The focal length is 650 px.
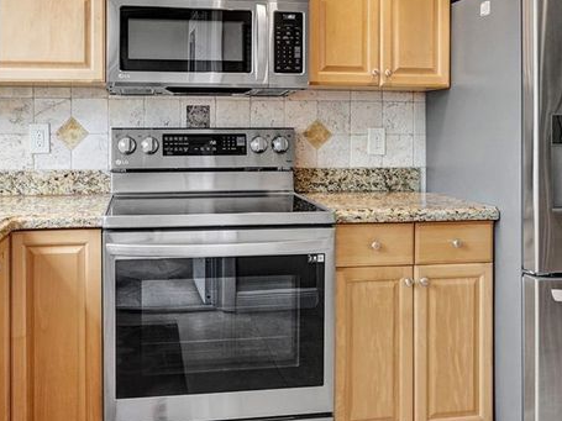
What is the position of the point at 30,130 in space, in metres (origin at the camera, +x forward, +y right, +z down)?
(2.63, -1.05, -0.34)

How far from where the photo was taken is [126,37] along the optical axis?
2.29 m

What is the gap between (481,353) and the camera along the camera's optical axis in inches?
99.1

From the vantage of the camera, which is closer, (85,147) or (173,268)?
(173,268)

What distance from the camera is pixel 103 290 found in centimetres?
216

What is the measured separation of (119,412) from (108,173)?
969 millimetres

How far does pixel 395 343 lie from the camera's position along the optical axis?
2.44m

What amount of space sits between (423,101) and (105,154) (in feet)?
4.75

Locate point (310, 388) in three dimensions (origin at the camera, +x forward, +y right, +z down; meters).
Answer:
(2.35, 0.09, 0.59)

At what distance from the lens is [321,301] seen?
91.0 inches

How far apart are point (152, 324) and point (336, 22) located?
1.34 metres

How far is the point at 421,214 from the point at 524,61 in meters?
0.63

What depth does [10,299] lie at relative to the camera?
6.86 ft

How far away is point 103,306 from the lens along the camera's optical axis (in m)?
2.17

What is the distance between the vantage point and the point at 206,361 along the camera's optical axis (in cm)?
226

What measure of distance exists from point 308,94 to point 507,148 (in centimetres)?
91

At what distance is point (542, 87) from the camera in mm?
2187

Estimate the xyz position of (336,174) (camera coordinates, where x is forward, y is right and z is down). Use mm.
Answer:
(2931, 243, -169)

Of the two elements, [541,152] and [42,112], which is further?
[42,112]

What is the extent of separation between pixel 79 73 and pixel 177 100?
1.59ft

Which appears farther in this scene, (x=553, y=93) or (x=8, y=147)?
(x=8, y=147)
